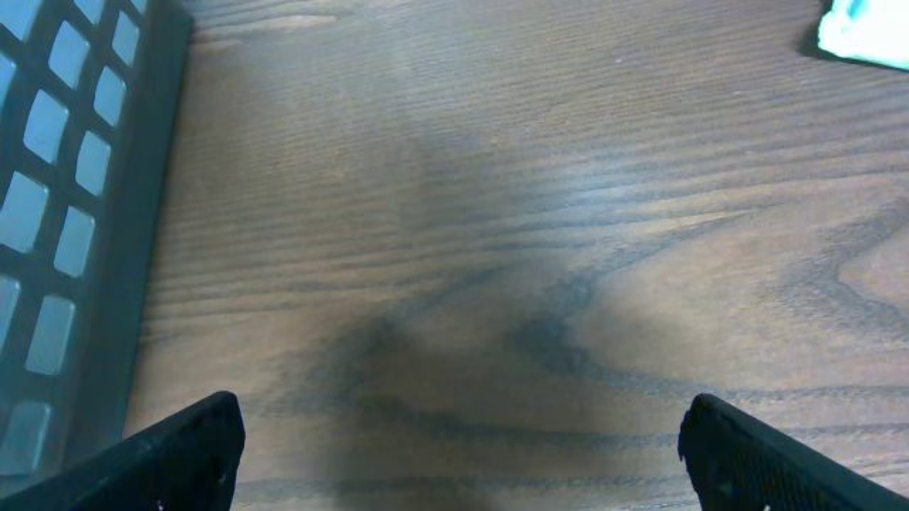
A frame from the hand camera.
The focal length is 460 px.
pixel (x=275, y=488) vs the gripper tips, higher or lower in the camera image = lower
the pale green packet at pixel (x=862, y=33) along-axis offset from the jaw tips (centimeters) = 17
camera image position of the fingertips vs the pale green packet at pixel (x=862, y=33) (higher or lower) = lower
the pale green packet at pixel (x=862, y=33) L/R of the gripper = right
